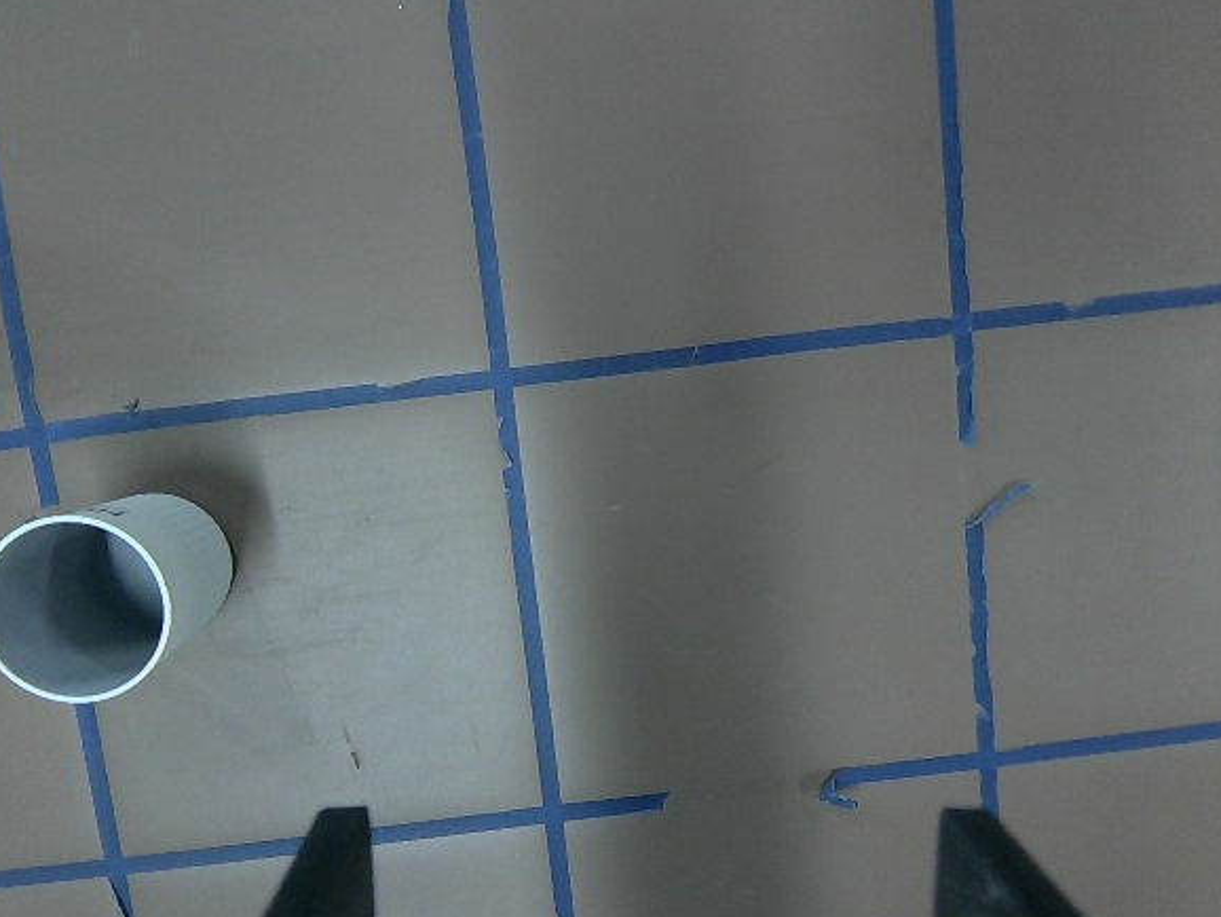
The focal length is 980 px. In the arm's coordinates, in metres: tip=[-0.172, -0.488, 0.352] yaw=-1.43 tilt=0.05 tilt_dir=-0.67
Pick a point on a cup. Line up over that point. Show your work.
Cup: at (89, 592)
Spot straight below the gripper: (578, 539)
Error right in the picture ~ -0.253 m
Error up in the picture ~ -0.021 m
Picture right, in the arm's axes = (cos(yaw), sin(yaw)) = (cos(-1.43), sin(-1.43)) = (0.140, -0.990)
Picture up, in the arm's axes = (-sin(yaw), cos(yaw)) = (0.990, 0.140)
Move = error right * picture right + error up * picture up = -0.253 * (0.140, -0.990) + (-0.021) * (0.990, 0.140) = (-0.056, 0.248) m
Goal = tip + move = (-0.172, -0.488) + (-0.056, 0.248) = (-0.228, -0.240) m
Length of the move = sqrt((-0.056)**2 + 0.248**2) = 0.254 m
Lined up already (within 0.02 m)? 0.254 >= 0.02, so no
